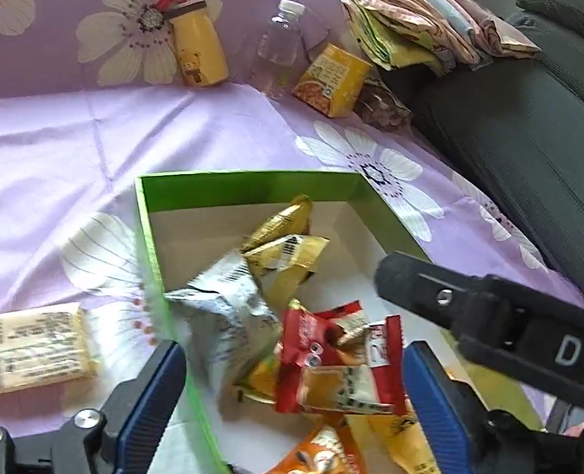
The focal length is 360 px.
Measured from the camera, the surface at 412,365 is 4.0 inches away.
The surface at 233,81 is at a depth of 21.2 inches.
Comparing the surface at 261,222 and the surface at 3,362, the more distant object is the surface at 261,222.
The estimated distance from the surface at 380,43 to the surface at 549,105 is 15.5 inches.
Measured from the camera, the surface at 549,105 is 23.6 inches away.
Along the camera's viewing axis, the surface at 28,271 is 8.5 inches out.
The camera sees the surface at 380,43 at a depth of 23.9 inches.
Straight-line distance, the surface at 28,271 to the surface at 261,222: 7.7 inches.
